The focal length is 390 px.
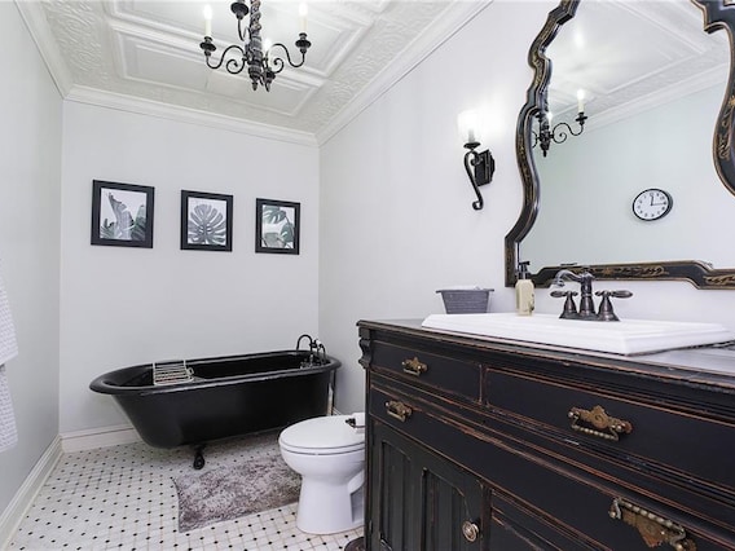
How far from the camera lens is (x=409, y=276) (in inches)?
92.4

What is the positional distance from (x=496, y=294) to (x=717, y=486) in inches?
45.9

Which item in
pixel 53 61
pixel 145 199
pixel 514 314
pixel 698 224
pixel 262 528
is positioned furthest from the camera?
pixel 145 199

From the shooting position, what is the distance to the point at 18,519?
1795 millimetres

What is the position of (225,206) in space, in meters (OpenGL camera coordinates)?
(-1.20, 0.59, -3.21)

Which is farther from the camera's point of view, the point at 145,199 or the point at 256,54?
the point at 145,199

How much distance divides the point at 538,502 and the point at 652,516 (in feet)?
0.79

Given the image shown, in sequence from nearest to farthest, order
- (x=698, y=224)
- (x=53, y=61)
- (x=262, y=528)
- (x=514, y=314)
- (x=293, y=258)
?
1. (x=698, y=224)
2. (x=514, y=314)
3. (x=262, y=528)
4. (x=53, y=61)
5. (x=293, y=258)

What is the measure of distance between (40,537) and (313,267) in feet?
8.25

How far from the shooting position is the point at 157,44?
7.36 feet

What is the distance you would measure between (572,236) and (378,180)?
4.85 feet

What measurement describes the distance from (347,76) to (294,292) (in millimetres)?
1845

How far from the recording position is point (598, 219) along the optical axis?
1.38 metres

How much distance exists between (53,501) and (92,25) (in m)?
2.62

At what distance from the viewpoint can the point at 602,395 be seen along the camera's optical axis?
77 cm

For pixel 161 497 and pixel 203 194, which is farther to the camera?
pixel 203 194

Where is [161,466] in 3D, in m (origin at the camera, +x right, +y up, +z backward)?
(-1.34, -1.23, -2.43)

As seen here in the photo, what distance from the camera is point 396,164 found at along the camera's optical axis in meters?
2.47

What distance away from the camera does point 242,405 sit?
8.11ft

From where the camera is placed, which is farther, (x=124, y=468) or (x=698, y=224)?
(x=124, y=468)

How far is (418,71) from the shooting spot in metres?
2.28

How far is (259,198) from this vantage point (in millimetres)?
3373

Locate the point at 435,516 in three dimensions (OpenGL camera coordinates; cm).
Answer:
(21, -74, -119)
